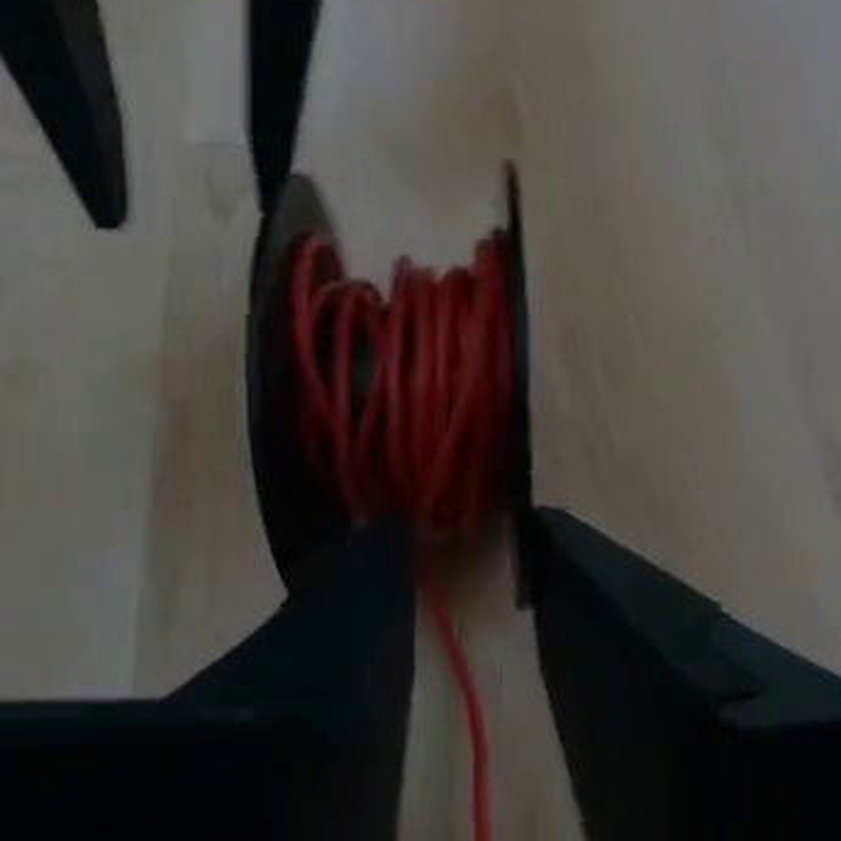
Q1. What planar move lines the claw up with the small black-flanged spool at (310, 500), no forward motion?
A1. 23 millimetres to the left, 5 millimetres up

